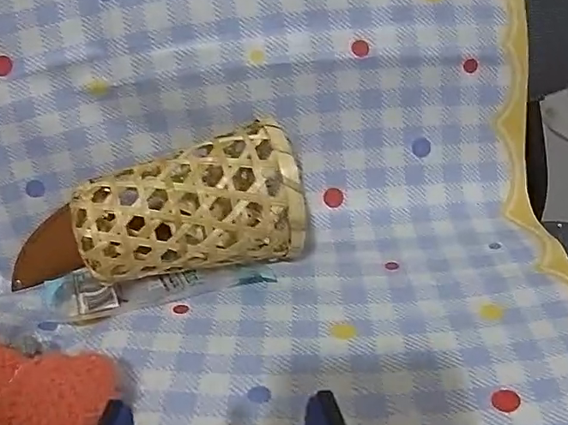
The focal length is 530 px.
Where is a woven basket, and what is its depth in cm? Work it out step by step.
Position in the image: (224, 200)
Edges: (74, 228), (300, 183)
Size in pixels = sqrt((300 - 74)**2 + (228 - 183)**2) = 230 px
Real size ~ 13.4 cm
Distance from the camera = focal length * real size / size in pixels = 530 * 13.4 / 230 = 30.9 cm
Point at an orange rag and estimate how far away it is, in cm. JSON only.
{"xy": [28, 410], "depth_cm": 22.7}
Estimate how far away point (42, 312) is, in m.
0.356
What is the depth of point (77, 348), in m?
0.300
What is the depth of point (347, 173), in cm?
37.6
